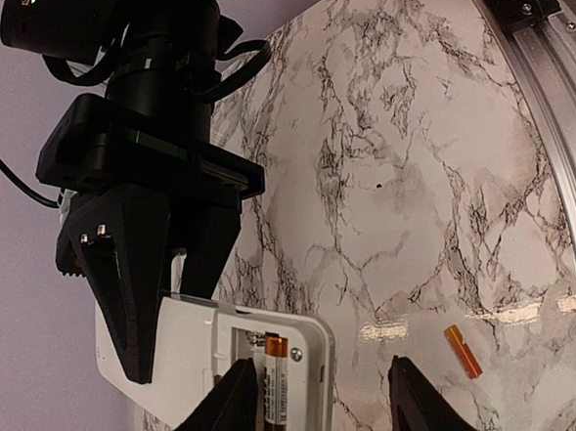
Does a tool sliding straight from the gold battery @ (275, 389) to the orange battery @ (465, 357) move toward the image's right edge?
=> yes
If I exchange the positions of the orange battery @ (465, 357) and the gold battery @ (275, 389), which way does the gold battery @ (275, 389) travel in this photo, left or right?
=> right
